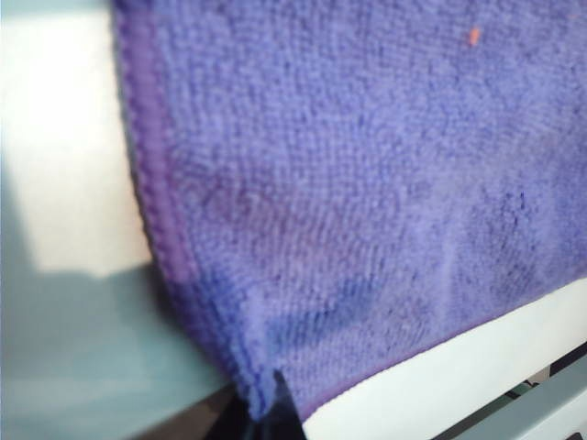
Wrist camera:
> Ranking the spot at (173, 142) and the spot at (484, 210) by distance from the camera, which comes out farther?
spot at (484, 210)
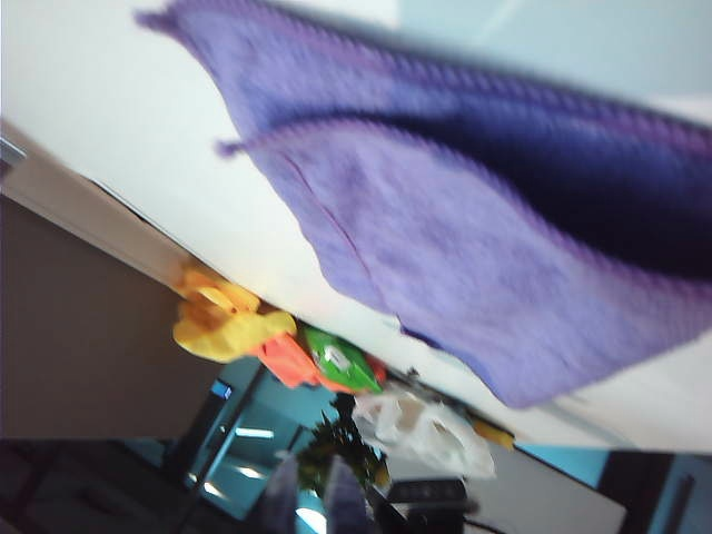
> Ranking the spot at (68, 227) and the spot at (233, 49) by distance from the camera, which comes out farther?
spot at (68, 227)
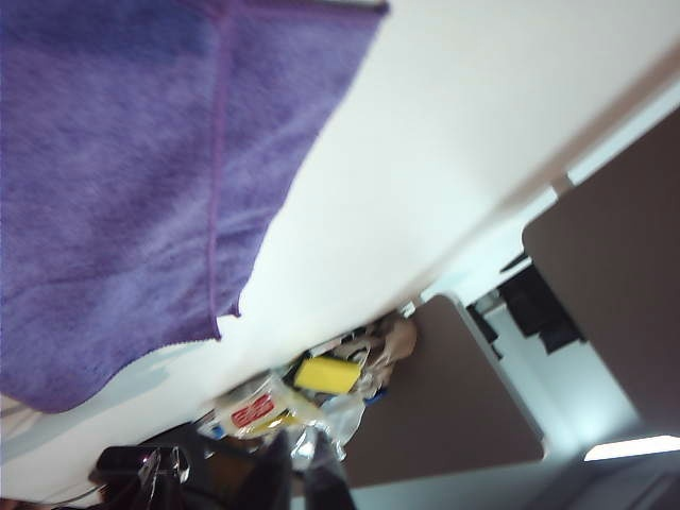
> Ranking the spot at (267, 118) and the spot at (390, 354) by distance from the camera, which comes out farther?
spot at (390, 354)
